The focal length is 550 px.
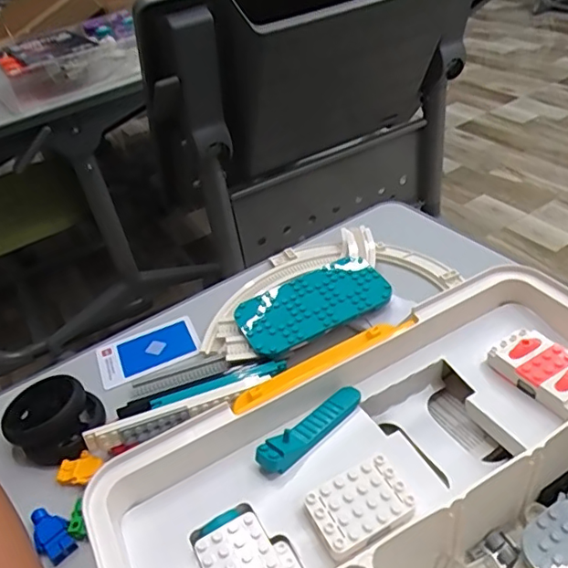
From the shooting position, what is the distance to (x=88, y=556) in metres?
0.335

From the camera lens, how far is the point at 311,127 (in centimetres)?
112.9

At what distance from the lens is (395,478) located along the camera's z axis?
26.5 centimetres

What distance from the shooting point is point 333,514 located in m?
0.253

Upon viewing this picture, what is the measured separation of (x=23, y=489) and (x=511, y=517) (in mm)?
315

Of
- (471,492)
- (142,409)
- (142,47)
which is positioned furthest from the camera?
(142,47)

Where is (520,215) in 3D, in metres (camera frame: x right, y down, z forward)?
(0.760, -0.218, 1.757)

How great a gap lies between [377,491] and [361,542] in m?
0.026

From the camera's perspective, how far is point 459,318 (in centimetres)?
35.5

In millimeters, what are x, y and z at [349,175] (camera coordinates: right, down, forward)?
(153, -253, 1282)

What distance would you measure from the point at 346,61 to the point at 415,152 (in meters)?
0.361

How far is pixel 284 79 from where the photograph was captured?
0.975m

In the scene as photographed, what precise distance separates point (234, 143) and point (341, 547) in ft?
2.885

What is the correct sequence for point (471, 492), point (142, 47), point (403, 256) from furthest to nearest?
point (142, 47) → point (403, 256) → point (471, 492)

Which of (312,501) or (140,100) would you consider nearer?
(312,501)

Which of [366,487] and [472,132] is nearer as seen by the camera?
[366,487]

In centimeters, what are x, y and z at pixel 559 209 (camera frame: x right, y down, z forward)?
(88.1, -23.8, 175.2)

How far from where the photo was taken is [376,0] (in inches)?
38.83

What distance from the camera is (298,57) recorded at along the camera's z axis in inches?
37.74

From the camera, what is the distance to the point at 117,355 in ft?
1.542

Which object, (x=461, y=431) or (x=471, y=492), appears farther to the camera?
(x=461, y=431)

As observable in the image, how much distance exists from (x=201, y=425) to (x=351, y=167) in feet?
3.471

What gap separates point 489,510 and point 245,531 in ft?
0.405
